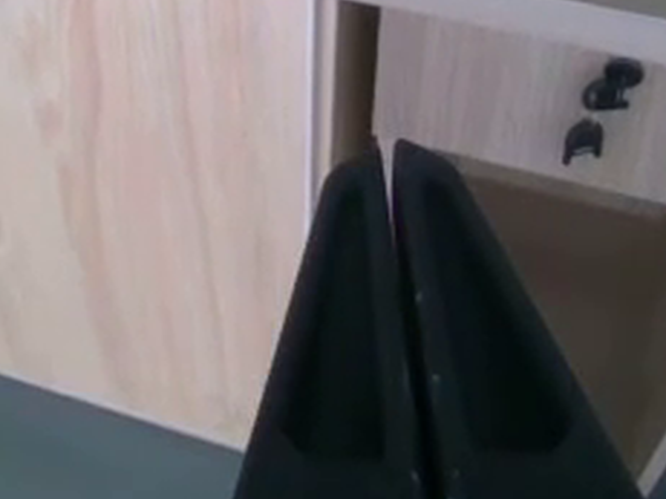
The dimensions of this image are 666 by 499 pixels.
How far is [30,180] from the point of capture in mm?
717

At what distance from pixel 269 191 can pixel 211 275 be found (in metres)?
0.127

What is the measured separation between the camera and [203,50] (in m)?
0.573

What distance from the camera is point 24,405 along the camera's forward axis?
1.025 m

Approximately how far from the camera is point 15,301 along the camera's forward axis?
0.867m

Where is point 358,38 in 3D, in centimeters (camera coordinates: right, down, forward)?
(1.6, -13.2, 58.5)

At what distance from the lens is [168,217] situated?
70.8 cm

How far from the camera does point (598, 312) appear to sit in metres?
1.051

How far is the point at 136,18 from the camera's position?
1.864 ft

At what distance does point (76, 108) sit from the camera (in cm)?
64.1

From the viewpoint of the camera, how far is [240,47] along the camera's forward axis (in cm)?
56.4

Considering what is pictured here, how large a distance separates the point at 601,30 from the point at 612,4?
0.015 meters

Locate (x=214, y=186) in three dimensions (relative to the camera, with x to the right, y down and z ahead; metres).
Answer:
(-0.085, -0.045, 0.669)

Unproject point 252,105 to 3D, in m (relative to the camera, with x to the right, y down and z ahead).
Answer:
(-0.052, -0.092, 0.599)
